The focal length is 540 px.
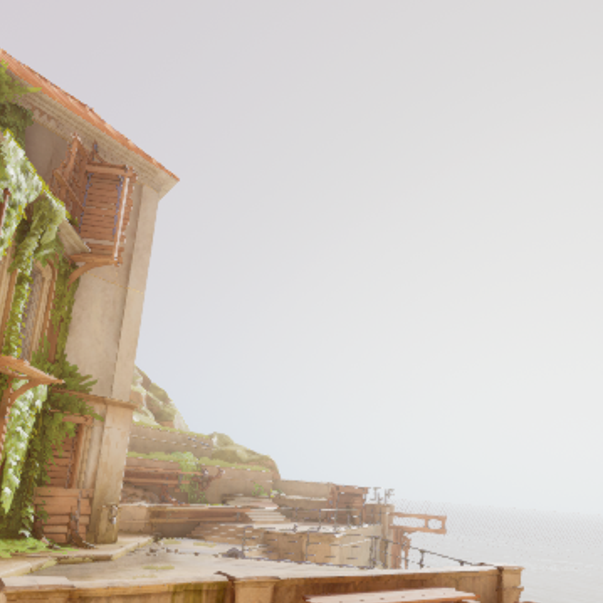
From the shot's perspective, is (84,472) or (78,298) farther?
(78,298)

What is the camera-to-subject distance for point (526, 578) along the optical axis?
221 feet

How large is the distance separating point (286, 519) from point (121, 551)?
12.4m

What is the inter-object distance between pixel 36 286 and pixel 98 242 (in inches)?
113

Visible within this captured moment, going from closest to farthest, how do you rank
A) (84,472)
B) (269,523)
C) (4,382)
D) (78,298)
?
(4,382)
(84,472)
(78,298)
(269,523)

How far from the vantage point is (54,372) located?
16387mm

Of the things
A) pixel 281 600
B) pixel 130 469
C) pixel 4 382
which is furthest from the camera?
pixel 130 469

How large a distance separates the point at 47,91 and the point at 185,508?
15.3m

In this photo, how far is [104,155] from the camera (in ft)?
63.3

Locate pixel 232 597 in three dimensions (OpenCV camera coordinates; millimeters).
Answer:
(-823, 3571, 6021)

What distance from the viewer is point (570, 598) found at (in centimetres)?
5387

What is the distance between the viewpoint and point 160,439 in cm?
2641

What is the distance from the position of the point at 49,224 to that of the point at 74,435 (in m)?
6.19

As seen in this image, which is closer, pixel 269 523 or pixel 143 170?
pixel 143 170

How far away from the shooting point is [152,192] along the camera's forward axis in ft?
67.7

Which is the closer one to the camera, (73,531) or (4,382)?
(4,382)

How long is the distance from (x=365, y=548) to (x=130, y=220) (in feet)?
62.2

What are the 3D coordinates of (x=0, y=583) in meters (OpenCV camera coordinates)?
(-2.91, 2.77, 5.05)

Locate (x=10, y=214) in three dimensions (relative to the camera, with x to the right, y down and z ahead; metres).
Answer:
(-6.50, -1.79, 13.23)

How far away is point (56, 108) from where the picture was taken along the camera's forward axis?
17872 mm

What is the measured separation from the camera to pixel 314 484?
115 feet

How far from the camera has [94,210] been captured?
1831 centimetres

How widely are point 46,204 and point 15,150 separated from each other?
2147 millimetres
